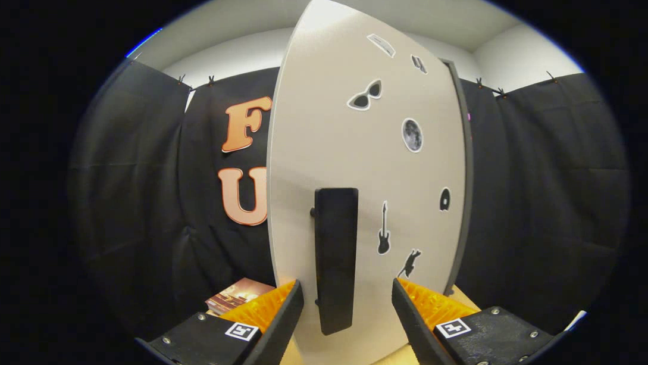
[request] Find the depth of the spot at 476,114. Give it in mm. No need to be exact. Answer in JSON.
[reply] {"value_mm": 833}
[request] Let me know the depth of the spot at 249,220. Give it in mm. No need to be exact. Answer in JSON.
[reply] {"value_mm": 861}
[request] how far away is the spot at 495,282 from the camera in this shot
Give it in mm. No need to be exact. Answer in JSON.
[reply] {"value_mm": 690}
